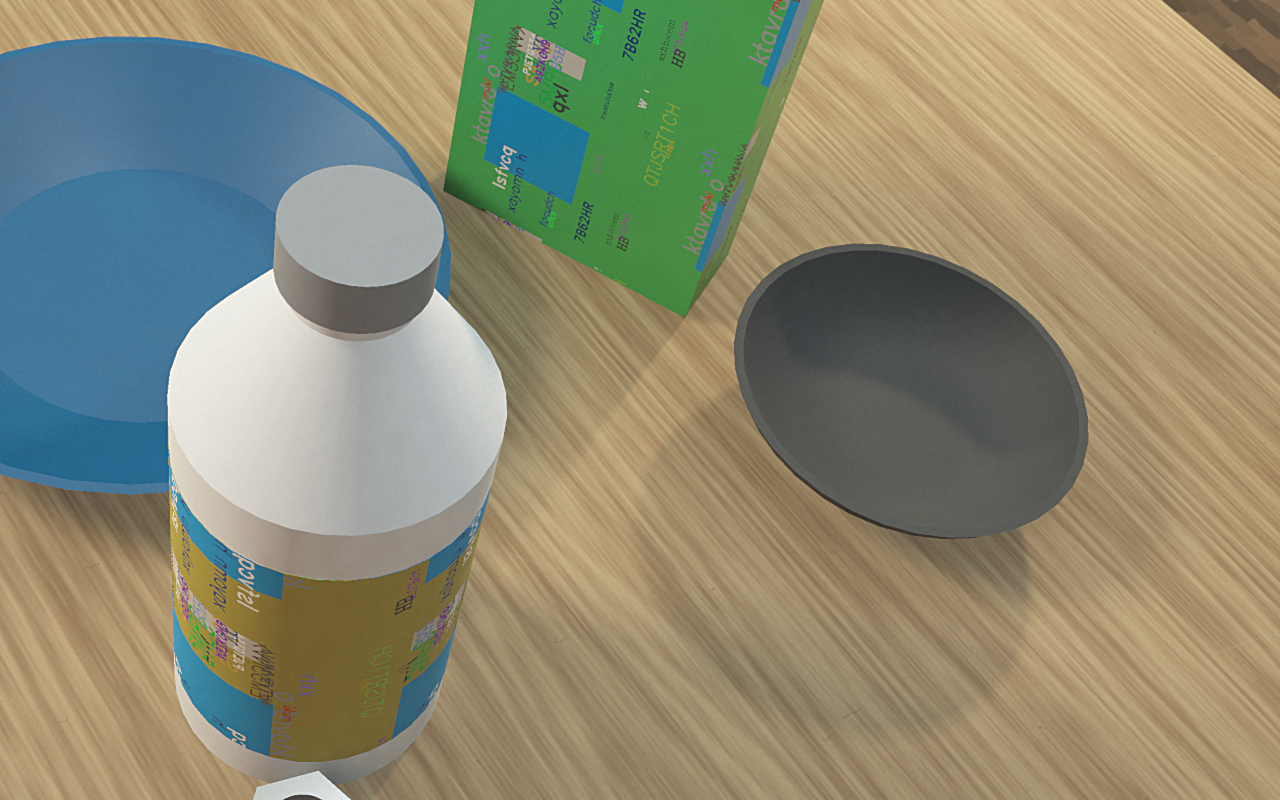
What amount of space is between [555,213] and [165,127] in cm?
12.7

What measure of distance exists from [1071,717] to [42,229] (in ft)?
1.101

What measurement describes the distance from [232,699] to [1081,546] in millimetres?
266

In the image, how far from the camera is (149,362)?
18.05 inches

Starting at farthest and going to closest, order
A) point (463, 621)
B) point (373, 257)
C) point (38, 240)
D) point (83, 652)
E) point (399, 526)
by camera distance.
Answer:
1. point (38, 240)
2. point (463, 621)
3. point (83, 652)
4. point (399, 526)
5. point (373, 257)

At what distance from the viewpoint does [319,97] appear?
511 millimetres

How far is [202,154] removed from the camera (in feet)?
1.667

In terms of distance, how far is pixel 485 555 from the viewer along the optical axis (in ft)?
1.470

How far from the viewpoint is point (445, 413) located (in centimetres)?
31.1

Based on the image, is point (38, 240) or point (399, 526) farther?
point (38, 240)

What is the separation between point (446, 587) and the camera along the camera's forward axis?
348 millimetres

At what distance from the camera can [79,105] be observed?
1.639ft

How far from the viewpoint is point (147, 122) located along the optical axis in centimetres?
50.6

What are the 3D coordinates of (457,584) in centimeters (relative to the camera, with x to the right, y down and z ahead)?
(-4.1, 4.1, 35.5)

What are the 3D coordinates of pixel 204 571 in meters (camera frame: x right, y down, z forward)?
(-0.091, 0.036, 0.333)

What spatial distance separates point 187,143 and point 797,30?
20.1 centimetres

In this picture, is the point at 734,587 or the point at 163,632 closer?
the point at 163,632
